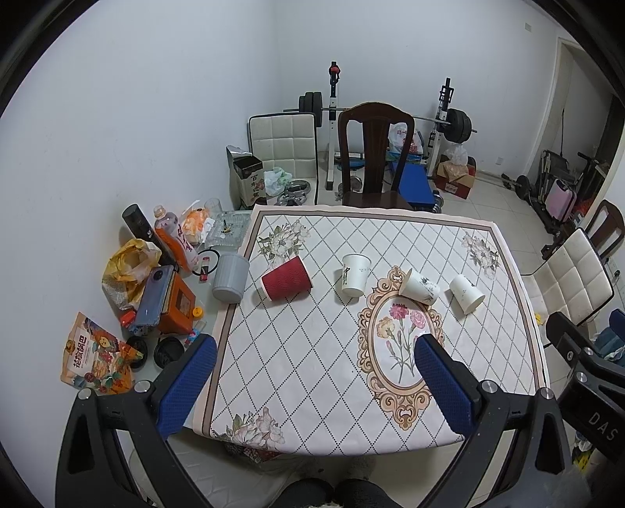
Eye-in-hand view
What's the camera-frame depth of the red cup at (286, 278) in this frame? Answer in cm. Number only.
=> 53.3
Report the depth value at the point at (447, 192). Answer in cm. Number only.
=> 201.6
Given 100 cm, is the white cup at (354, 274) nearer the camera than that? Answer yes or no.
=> Yes
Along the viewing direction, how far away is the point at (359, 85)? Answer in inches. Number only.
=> 66.3
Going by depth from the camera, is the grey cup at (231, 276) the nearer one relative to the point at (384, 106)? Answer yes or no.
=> Yes
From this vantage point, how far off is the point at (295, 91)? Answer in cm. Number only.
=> 176.6
